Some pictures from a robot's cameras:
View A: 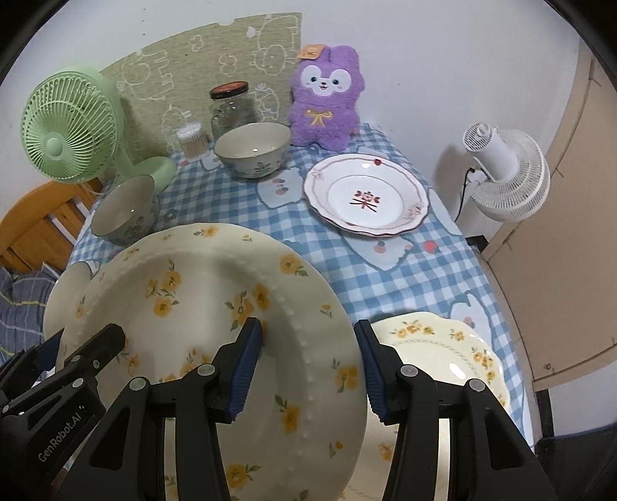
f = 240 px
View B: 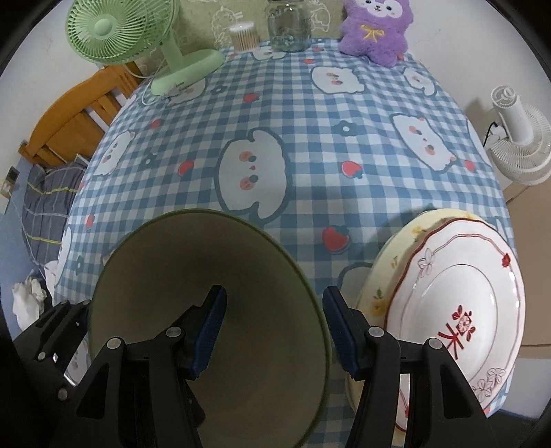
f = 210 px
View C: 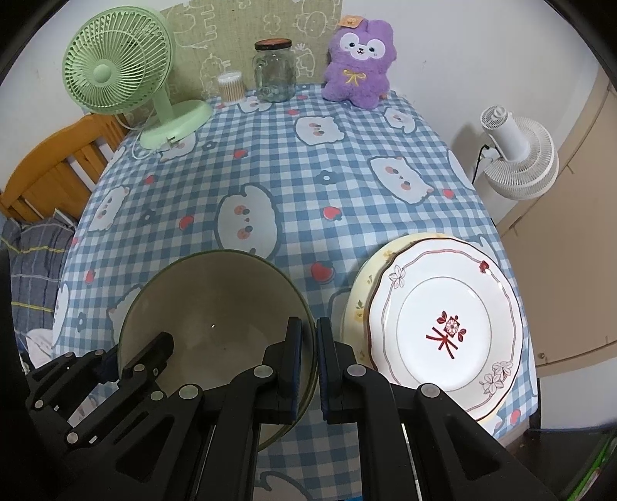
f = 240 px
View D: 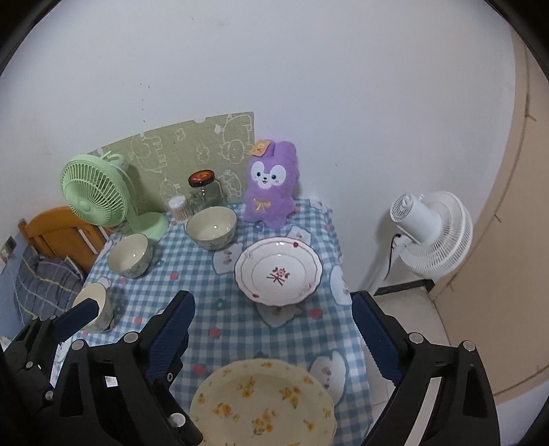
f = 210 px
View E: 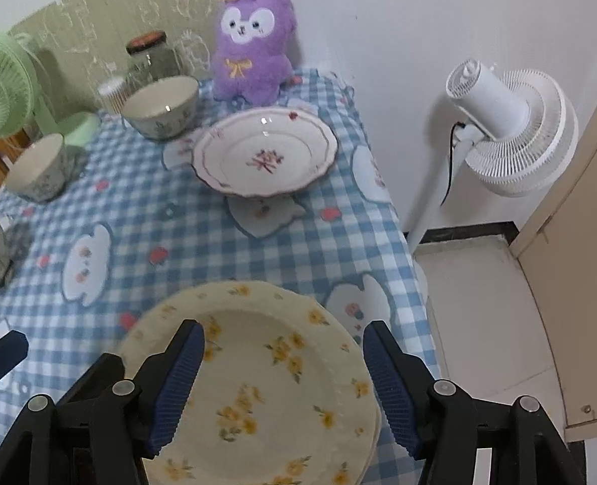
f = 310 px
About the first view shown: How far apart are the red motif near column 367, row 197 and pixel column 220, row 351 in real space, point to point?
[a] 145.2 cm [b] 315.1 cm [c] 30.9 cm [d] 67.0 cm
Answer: c
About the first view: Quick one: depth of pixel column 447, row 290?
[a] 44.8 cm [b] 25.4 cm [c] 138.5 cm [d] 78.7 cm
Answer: b
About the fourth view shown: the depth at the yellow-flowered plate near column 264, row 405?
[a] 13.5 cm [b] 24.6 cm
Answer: b
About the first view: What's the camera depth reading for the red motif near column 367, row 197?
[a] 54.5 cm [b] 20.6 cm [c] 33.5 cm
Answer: c
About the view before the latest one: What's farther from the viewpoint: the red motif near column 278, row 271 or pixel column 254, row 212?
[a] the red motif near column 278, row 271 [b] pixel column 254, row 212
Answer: b
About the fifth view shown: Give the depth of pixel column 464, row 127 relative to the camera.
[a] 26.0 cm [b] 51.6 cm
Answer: b
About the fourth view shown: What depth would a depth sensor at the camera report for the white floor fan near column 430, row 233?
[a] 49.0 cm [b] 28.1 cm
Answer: a
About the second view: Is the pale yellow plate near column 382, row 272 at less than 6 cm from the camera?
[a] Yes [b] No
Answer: b
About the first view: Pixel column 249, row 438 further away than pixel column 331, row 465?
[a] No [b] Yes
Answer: b
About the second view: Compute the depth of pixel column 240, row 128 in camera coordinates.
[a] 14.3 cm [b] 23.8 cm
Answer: b
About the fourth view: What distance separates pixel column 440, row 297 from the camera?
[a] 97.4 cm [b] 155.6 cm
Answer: a
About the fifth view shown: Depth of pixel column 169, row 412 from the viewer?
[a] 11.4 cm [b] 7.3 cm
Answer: b
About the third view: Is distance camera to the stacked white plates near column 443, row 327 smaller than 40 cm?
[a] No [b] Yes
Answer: b
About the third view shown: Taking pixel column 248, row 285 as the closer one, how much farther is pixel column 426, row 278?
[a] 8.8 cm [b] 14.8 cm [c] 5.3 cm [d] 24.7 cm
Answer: c
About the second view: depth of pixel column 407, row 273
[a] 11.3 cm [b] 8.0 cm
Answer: a
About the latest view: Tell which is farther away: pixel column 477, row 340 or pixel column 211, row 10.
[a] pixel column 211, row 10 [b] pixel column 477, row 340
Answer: b
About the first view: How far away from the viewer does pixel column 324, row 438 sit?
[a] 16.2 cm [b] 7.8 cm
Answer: b
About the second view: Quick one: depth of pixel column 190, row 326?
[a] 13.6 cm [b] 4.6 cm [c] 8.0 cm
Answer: c
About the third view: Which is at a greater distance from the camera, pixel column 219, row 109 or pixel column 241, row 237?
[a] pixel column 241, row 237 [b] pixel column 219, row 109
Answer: b
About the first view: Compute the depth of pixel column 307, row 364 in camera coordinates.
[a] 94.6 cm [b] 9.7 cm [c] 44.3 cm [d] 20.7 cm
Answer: b
